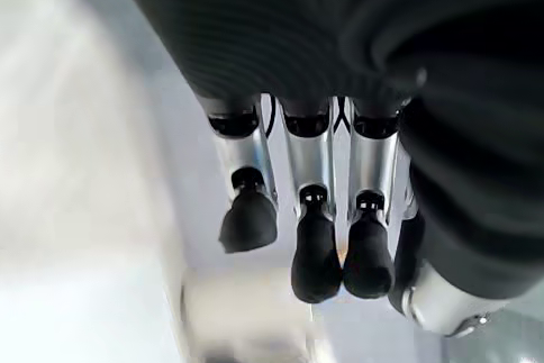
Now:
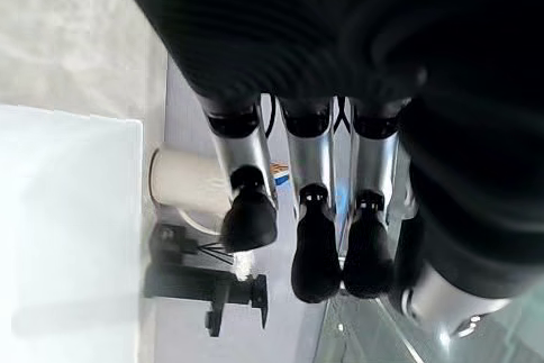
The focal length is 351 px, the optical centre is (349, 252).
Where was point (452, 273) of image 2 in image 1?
on the gripper
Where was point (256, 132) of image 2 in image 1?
on the gripper
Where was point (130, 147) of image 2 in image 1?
[158, 303]
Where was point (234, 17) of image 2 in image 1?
on the gripper
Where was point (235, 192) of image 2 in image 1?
on the gripper
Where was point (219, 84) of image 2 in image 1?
on the gripper
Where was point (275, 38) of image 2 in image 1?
on the gripper
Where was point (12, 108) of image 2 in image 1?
out of view
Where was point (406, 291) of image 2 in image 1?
on the gripper
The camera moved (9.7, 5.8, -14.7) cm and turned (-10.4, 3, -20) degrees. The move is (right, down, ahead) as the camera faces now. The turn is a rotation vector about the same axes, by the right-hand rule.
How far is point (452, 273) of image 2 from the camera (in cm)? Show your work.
In image 1: it moves with the camera, so can't triangulate
Depth by eye ≈ 9.6 cm
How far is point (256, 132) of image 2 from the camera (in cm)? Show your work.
In image 1: it moves with the camera, so can't triangulate
Depth by eye ≈ 12.8 cm
